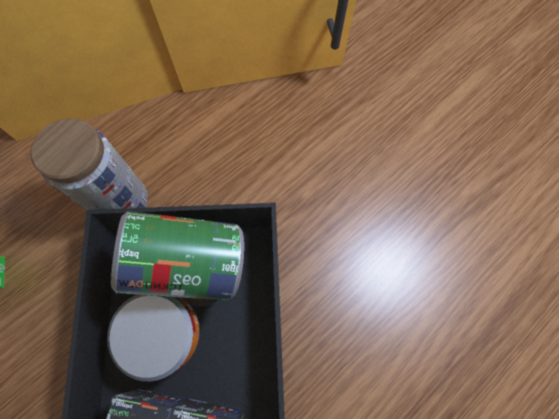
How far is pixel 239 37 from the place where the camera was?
484 millimetres

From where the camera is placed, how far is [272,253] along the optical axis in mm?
485

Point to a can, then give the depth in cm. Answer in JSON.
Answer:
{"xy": [153, 336], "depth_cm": 39.3}

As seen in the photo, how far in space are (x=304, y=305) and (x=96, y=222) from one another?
0.25 m

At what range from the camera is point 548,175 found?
522 millimetres

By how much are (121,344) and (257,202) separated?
8.74 inches

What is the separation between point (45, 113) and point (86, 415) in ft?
1.18

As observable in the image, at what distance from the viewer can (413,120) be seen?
21.61 inches

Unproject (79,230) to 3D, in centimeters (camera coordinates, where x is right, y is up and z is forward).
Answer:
(-24.7, -2.6, 49.7)

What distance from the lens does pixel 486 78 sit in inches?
22.52

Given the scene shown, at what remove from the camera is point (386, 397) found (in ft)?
1.43

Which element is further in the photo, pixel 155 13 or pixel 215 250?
pixel 155 13

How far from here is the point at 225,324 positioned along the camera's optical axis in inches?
18.02

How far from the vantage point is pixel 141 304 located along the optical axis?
39.9 cm

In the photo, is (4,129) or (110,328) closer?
(110,328)

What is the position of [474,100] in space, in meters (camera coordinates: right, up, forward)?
(0.271, 0.151, 0.560)

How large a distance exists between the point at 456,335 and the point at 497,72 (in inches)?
14.82

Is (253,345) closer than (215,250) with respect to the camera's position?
No
